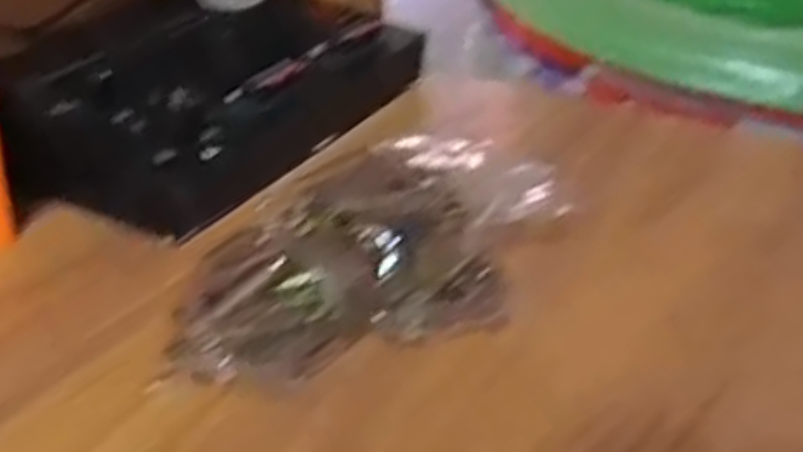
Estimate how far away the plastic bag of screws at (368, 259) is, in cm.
54.4
